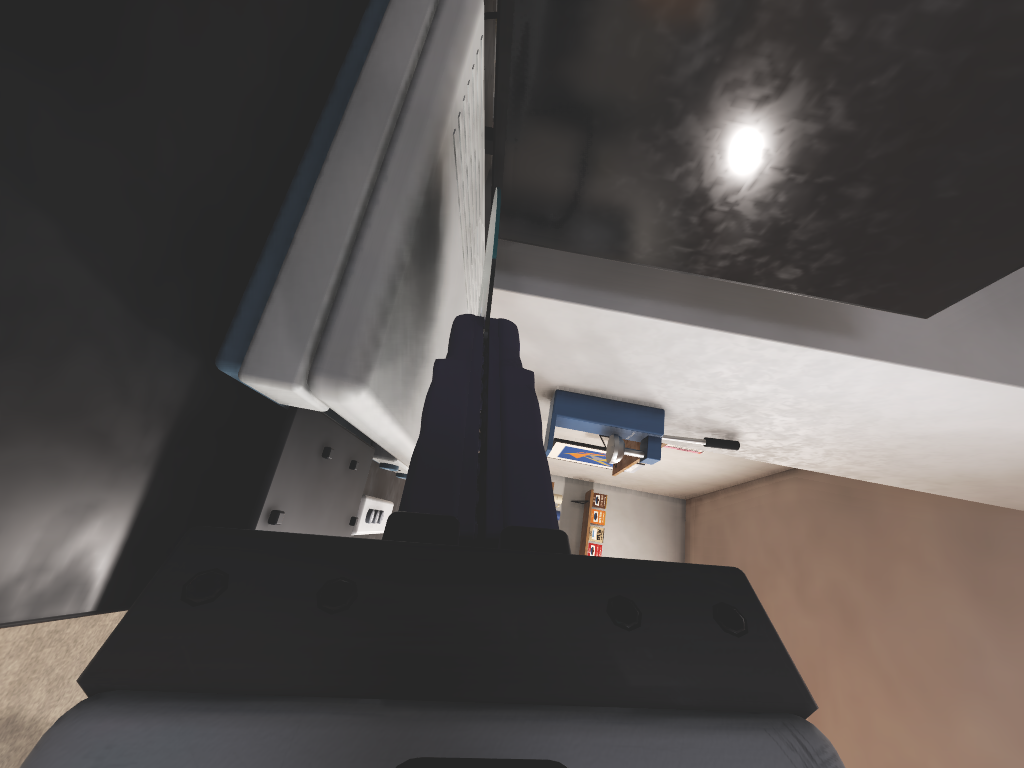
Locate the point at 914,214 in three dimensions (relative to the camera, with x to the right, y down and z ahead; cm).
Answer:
(44.8, -18.9, 48.2)

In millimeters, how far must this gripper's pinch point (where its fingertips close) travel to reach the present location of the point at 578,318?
637

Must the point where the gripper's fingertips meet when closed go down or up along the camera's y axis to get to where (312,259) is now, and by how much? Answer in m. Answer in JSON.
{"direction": "up", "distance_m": 0.032}

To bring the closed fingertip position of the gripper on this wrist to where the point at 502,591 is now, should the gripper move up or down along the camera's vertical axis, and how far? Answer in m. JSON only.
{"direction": "down", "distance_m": 0.046}

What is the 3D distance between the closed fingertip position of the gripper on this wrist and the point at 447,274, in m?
0.127

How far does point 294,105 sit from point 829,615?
2926 mm

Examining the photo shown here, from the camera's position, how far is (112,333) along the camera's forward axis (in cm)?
12.7

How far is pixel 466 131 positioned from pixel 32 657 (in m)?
1.365

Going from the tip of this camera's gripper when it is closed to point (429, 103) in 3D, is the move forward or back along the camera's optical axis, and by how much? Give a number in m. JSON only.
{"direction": "forward", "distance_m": 0.036}

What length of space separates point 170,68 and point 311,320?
0.083 metres

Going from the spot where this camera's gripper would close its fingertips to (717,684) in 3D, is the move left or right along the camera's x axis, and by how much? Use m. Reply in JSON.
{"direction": "right", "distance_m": 0.035}

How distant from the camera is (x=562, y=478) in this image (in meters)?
4.040

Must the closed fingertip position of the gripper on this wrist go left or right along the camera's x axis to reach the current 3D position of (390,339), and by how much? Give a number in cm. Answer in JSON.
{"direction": "left", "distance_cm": 4.1}

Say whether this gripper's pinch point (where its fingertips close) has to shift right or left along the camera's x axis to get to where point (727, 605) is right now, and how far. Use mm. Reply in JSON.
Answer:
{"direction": "right", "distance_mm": 41}

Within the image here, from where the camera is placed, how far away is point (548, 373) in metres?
1.021

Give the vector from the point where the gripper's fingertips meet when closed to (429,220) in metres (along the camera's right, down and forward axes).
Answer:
(-0.029, -0.061, 0.043)

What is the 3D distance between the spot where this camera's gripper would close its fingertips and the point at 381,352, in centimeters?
4.3

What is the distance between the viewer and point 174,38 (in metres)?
0.129

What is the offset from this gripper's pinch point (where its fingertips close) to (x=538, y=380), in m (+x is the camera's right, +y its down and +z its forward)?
(0.076, 0.010, 0.901)

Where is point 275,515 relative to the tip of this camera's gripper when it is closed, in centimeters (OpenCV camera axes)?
(-9.2, 7.5, 2.1)
